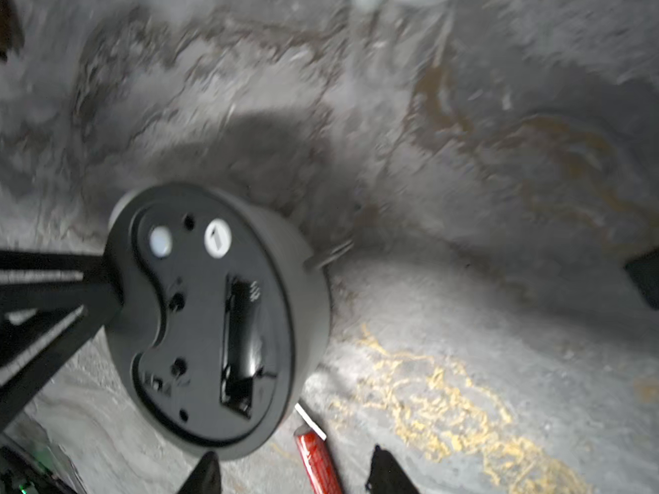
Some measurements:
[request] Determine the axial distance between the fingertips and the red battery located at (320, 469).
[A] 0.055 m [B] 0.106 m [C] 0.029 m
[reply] A
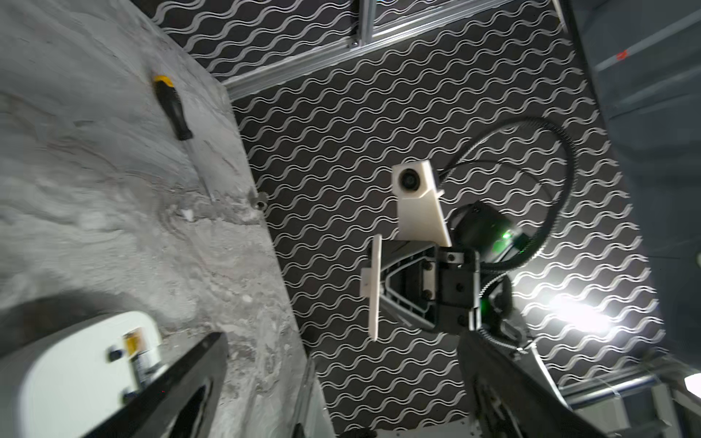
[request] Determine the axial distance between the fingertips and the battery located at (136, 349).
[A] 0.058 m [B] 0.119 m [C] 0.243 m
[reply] A
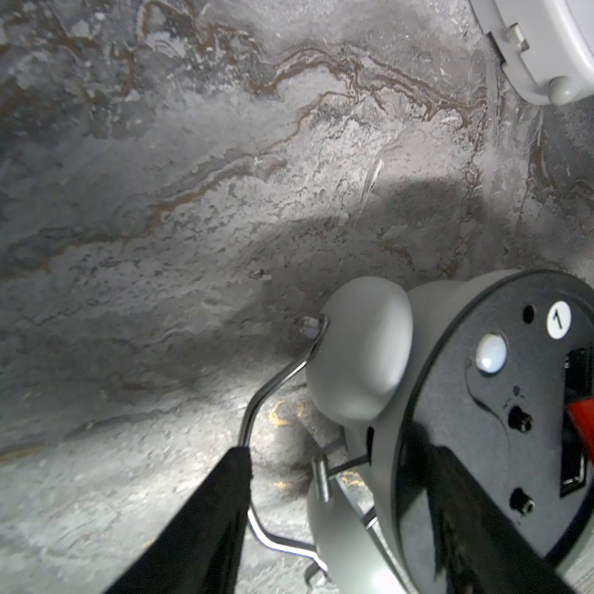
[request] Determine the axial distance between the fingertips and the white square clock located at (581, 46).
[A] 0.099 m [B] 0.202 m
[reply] A
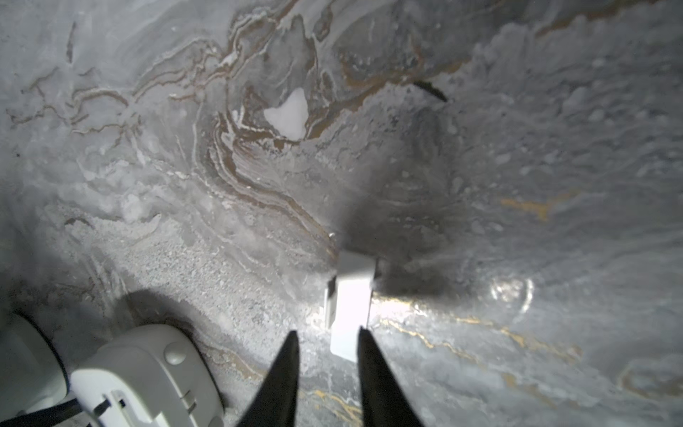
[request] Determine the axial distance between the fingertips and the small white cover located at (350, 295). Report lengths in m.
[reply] 0.024 m
